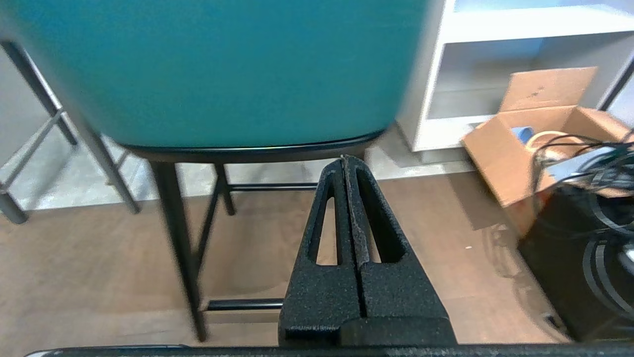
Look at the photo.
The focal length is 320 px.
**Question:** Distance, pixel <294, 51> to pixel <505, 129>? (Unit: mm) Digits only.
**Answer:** 847

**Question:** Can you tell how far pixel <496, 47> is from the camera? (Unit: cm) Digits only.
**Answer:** 116.2

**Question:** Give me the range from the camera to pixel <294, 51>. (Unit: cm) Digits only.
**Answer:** 24.5

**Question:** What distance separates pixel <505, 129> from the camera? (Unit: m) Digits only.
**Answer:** 0.892

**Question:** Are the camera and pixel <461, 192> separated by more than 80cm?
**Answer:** Yes.

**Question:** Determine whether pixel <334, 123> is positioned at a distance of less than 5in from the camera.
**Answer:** No.

